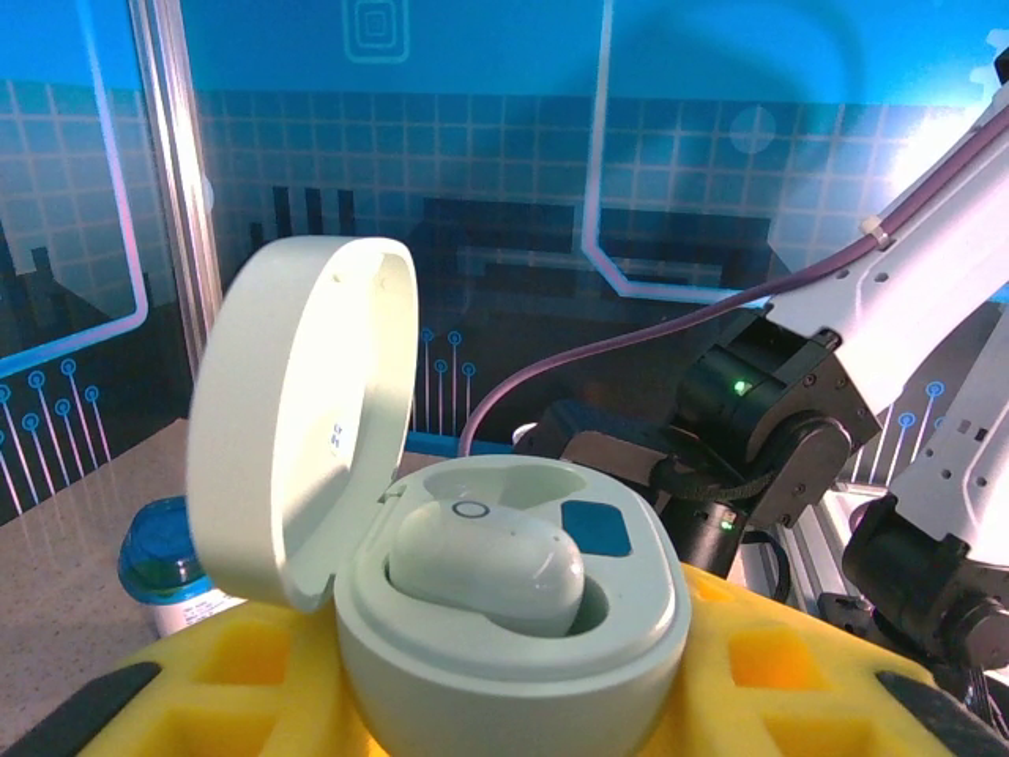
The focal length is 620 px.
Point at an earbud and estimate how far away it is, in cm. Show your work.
Pixel: (492, 560)
Edge pixels: (398, 531), (582, 592)
Size in pixels = √((582 - 398)² + (592 - 531)²) = 194 px
Real size ≈ 2.3 cm
Distance from the camera = focal length · real size / size in pixels = 620 · 2.3 / 194 = 7.4 cm
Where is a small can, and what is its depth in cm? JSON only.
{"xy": [163, 576], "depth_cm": 39.0}
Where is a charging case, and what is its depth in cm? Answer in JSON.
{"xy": [300, 503], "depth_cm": 8.9}
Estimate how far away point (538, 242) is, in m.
0.689
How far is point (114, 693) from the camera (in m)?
0.062
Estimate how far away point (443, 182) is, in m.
0.689
